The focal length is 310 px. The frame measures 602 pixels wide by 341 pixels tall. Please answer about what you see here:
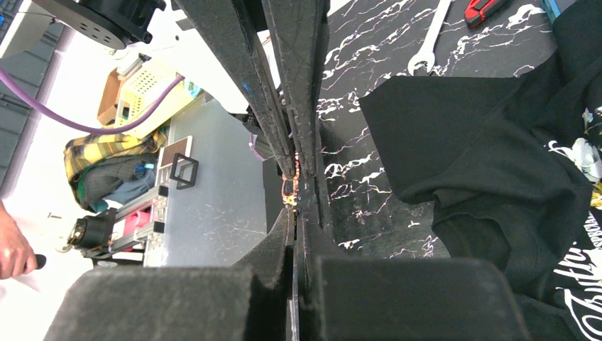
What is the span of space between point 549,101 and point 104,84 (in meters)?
2.737

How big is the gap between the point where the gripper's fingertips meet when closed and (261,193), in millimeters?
501

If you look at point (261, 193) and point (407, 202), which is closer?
point (407, 202)

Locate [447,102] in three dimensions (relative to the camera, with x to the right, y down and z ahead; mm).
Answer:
(213, -103, 447)

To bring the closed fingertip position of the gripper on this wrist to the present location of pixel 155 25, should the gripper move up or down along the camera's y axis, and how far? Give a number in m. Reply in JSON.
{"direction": "up", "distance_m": 0.197}

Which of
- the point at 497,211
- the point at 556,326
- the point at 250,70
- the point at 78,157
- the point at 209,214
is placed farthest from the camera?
the point at 78,157

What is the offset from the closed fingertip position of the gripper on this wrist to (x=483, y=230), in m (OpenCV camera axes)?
(0.219, 0.049, 0.215)

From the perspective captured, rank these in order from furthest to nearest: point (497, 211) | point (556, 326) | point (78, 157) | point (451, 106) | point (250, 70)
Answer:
1. point (78, 157)
2. point (451, 106)
3. point (497, 211)
4. point (556, 326)
5. point (250, 70)

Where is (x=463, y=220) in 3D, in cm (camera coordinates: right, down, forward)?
(20.3, 5.9, 38.4)

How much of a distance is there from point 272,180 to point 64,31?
2.580 meters

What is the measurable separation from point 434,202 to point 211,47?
0.391m

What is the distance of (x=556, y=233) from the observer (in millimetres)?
306

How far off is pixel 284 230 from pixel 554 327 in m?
0.343

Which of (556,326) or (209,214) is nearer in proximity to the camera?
(556,326)

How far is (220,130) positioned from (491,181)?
0.650 meters

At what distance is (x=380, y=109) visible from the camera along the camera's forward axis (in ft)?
1.704

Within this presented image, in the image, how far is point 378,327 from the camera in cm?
3.0

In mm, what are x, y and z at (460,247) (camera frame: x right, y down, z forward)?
(198, 92, 380)

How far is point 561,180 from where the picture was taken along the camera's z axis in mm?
299

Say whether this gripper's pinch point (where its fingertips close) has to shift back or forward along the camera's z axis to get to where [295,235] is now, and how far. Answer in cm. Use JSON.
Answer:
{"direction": "back", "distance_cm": 4.2}

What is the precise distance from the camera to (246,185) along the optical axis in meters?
0.682

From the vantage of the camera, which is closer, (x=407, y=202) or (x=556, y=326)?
(x=556, y=326)

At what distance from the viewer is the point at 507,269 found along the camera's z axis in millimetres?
315

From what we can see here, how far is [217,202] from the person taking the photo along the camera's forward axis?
0.730m

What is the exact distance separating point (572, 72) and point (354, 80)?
0.324 meters

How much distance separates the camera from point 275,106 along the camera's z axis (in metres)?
0.118

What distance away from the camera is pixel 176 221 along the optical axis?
2.683ft
